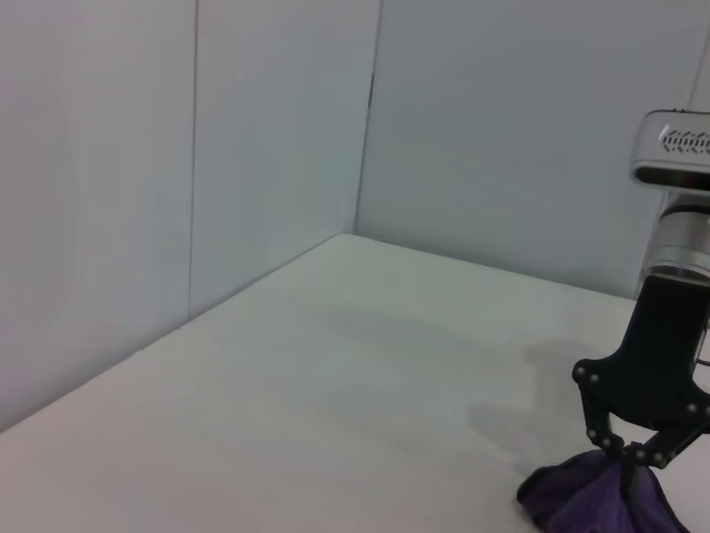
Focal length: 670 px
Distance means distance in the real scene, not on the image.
A straight line from the point at column 31, row 250 to the point at column 165, row 139 would be 15.2 cm long.
In camera coordinates, the rag located at column 605, row 495 has a depth of 45.0 cm.
The camera's distance to the point at column 262, row 107 is greater than its distance to the point at column 165, row 139 by 12.2 cm.
